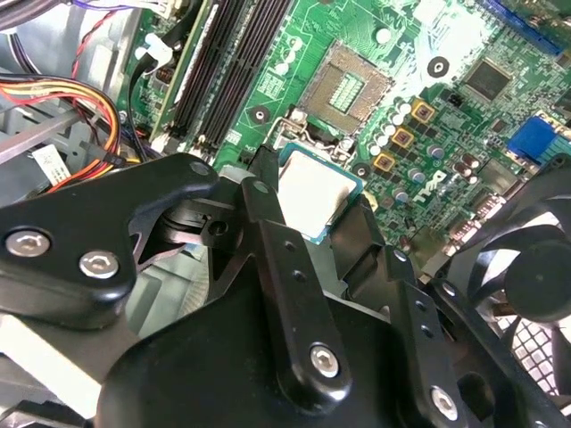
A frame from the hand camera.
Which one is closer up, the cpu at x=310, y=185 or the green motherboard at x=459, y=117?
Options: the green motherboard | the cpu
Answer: the cpu
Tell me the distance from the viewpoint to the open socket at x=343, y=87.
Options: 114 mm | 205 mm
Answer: 205 mm
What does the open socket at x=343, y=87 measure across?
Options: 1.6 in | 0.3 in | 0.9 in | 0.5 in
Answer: 1.6 in
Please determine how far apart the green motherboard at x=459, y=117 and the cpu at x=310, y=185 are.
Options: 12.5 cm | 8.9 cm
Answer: 12.5 cm
